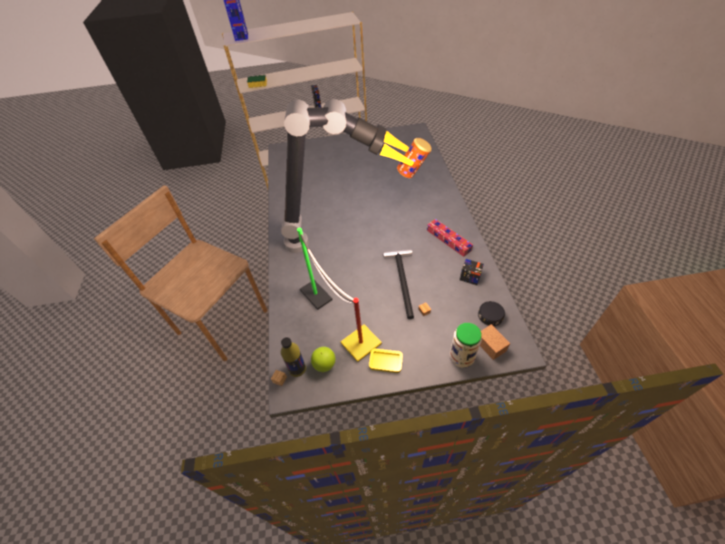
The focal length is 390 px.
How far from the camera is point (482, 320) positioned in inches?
51.89

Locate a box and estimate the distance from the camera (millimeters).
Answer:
[471, 272], 1389 millimeters

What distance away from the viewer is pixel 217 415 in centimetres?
206.7

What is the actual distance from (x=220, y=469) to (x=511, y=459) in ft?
2.116

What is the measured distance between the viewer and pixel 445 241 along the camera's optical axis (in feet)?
5.121

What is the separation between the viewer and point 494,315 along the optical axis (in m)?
1.304

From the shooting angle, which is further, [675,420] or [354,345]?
[675,420]

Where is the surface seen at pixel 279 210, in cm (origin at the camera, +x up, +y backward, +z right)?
(27.6, -175.8, -37.5)

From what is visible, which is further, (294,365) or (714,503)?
(714,503)

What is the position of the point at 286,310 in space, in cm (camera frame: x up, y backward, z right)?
(-13.9, -141.0, -27.4)

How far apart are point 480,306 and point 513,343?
15.8cm

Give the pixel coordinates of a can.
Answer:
(414, 156)

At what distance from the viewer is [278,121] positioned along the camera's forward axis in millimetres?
2483

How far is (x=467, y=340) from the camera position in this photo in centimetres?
112.2

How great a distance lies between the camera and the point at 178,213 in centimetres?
207.2

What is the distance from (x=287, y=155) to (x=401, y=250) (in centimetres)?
55.6

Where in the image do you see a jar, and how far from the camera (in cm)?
[465, 344], 112.4 cm

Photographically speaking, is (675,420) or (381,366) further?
(675,420)

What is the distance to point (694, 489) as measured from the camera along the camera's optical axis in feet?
5.136

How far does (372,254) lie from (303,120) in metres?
0.596
